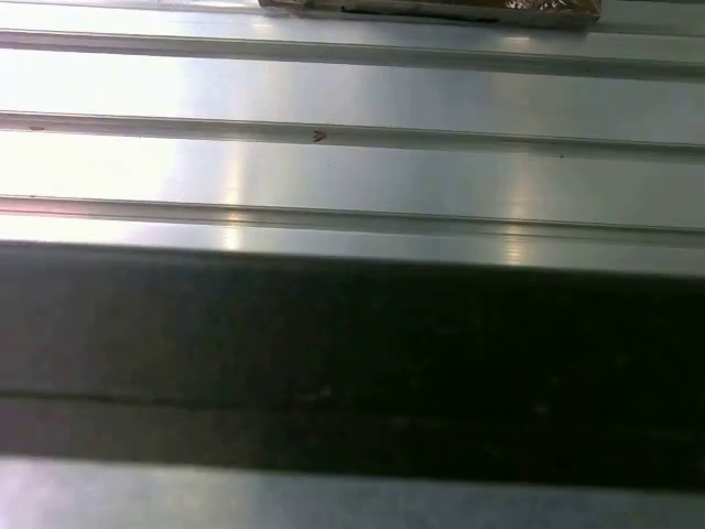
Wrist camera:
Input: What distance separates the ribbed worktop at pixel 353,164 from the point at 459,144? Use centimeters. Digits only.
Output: 5
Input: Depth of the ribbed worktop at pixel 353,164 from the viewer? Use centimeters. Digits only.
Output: 20
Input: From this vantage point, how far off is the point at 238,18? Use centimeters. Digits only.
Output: 21
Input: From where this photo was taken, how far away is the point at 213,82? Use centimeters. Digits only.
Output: 20
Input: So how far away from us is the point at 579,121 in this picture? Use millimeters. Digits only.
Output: 202
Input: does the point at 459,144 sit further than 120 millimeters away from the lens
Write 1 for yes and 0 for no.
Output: 1
